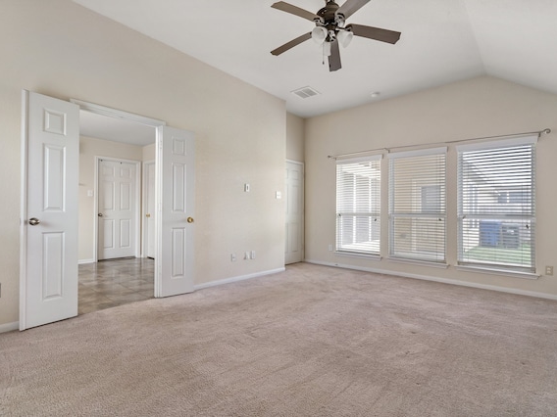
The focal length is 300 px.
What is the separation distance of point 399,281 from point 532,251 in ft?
5.94

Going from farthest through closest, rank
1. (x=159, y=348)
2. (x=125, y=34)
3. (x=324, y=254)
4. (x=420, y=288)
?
(x=324, y=254) > (x=420, y=288) > (x=125, y=34) > (x=159, y=348)

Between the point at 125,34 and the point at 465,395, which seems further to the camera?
the point at 125,34

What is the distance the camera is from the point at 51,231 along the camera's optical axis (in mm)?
3021

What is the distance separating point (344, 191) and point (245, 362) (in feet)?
14.5

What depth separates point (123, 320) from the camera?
3.12 metres

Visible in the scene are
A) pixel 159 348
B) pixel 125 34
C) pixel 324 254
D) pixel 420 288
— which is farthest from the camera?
pixel 324 254

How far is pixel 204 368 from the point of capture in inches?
85.2

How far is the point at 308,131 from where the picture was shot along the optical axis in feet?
21.9

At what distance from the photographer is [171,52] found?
407 centimetres

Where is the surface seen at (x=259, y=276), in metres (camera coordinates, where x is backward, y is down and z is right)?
(-5.18, 1.16, -0.32)

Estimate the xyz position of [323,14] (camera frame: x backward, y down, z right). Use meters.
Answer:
(-2.54, -1.64, 0.38)

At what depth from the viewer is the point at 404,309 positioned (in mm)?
3437

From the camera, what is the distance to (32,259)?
2.90 metres

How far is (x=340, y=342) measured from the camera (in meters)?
2.59

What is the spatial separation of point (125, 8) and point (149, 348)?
11.3 feet

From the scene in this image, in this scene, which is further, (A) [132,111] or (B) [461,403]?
(A) [132,111]

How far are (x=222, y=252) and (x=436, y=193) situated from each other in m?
3.57

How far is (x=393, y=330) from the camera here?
284 centimetres

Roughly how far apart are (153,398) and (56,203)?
2250 mm

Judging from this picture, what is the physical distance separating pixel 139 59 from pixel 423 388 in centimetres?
438

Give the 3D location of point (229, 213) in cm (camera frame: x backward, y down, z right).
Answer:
(-482, 8, -76)
